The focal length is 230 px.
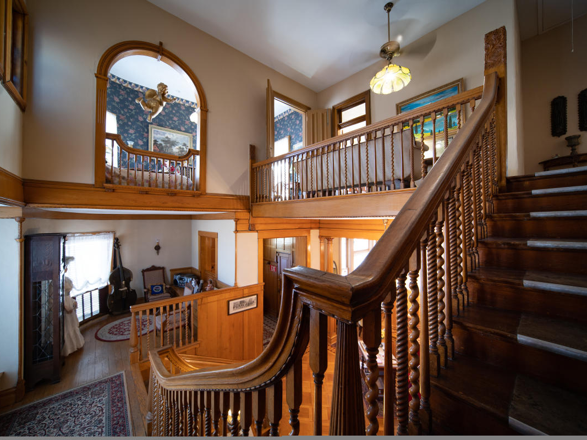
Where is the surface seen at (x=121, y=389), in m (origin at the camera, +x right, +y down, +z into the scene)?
(-2.35, 2.30, 3.04)

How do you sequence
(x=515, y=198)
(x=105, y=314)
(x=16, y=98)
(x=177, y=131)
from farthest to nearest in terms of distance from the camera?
(x=177, y=131)
(x=105, y=314)
(x=16, y=98)
(x=515, y=198)

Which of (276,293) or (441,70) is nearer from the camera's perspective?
(441,70)

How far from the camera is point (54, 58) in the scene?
251 cm

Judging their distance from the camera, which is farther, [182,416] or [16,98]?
[16,98]

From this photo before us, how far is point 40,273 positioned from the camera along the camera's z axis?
2.88 m

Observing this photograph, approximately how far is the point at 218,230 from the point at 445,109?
13.7ft

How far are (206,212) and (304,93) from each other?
3625mm

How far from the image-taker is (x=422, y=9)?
3.52m

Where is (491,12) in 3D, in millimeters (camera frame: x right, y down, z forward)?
(2654, -2804, 3290)

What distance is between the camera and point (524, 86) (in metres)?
3.85

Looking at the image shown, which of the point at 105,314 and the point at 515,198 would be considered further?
the point at 105,314

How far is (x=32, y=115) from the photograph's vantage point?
2.36 meters

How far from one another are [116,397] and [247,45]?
18.9 ft

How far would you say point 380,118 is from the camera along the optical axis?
446 centimetres

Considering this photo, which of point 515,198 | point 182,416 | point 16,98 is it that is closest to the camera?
point 182,416

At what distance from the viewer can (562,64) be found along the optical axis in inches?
139

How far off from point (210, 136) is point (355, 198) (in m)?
2.61

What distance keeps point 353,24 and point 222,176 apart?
3243 millimetres

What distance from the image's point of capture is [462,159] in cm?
106

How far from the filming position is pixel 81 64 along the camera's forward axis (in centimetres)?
269

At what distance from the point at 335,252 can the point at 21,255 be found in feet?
17.1

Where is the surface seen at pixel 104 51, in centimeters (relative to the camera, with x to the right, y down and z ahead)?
(-244, -217, 287)
